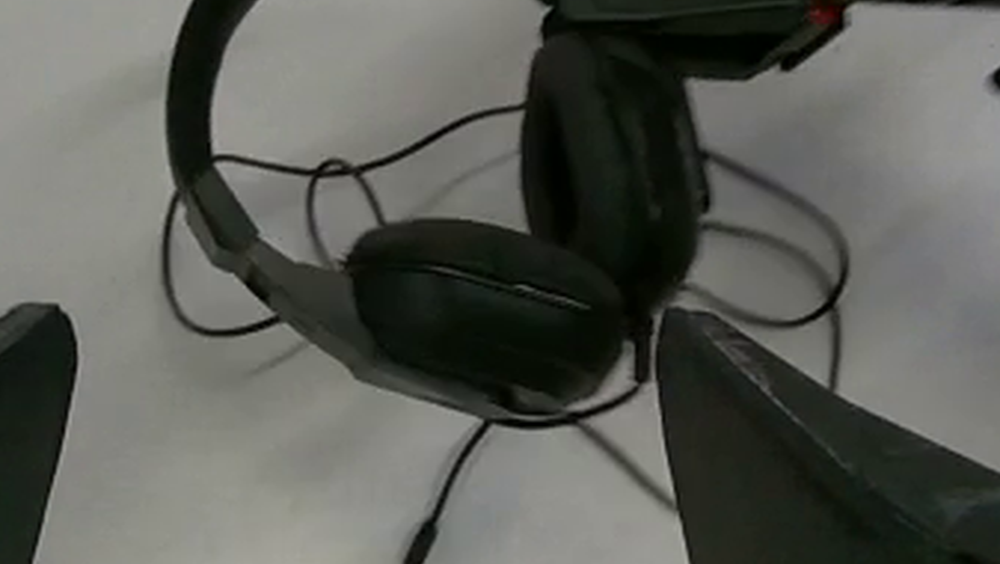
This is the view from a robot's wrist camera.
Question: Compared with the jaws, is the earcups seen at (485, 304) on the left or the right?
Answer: right

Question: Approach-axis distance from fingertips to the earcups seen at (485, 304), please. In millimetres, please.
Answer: 103

